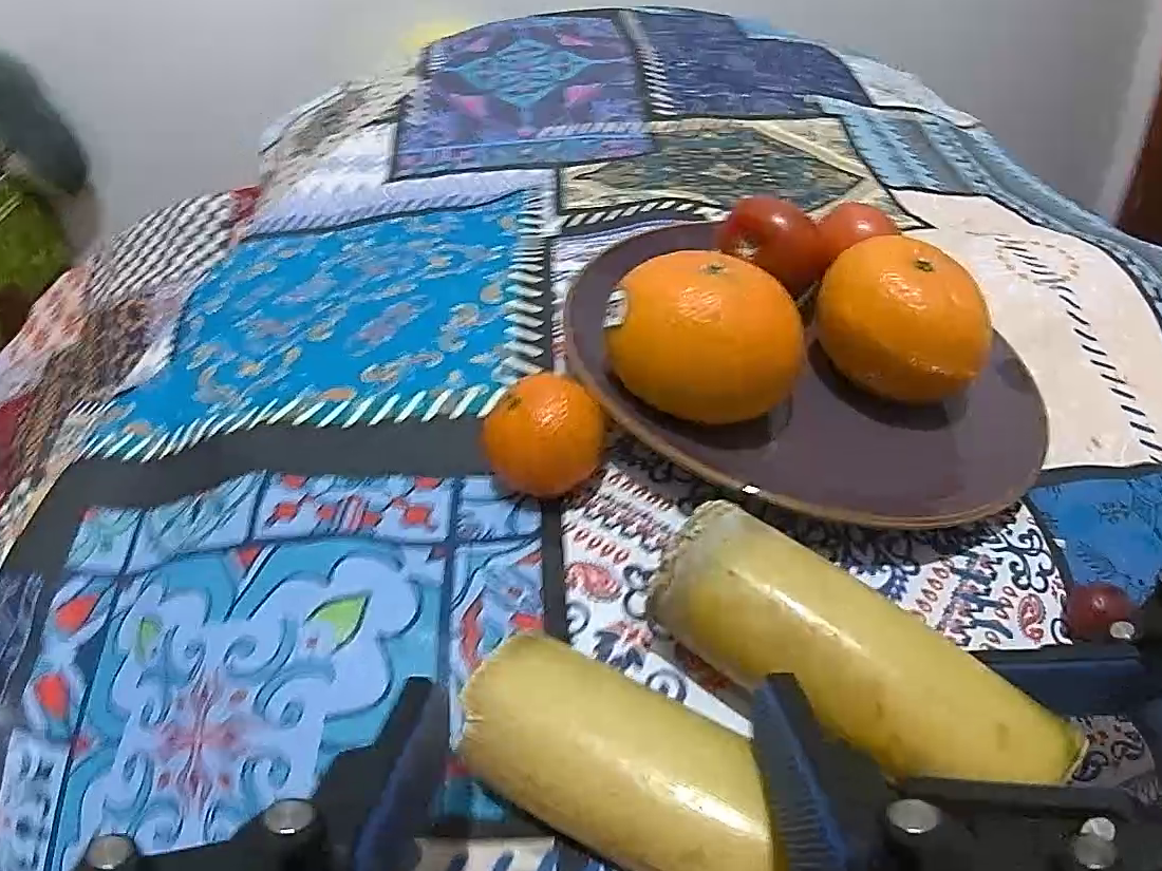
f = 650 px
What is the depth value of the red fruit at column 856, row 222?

247 mm

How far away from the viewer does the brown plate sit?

214 mm

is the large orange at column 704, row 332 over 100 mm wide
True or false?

False

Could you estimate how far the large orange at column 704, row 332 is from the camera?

184 mm

